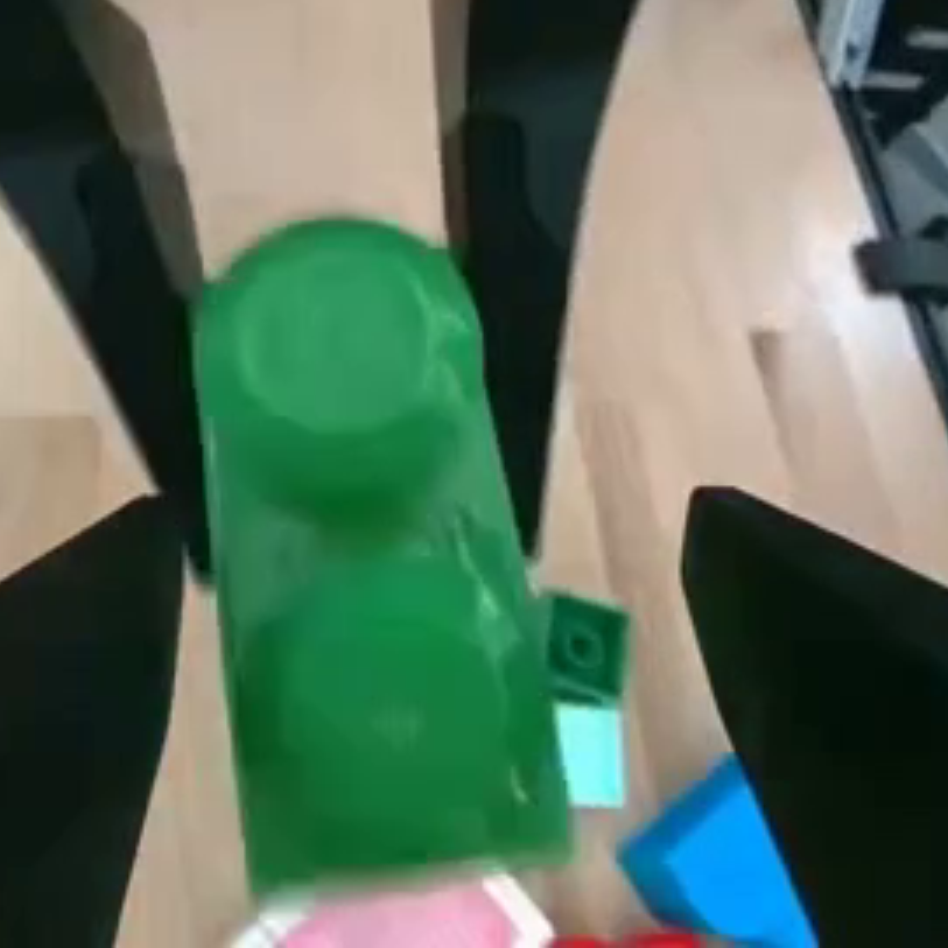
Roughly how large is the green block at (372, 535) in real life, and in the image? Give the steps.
True size ≈ 5.6 cm
Edge pixels: (336, 222), (411, 869)
Size in pixels = √((411 - 336)² + (869 - 222)²) = 651 px
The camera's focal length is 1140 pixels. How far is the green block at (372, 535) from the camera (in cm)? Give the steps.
Depth = focal length × true size / size in pixels = 1140 × 5.6 / 651 = 9.8 cm
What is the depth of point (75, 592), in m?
0.082
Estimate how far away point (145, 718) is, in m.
0.091
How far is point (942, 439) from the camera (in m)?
0.499
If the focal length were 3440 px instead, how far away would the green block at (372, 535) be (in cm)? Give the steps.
Depth = focal length × true size / size in pixels = 3440 × 5.6 / 651 = 29.6 cm
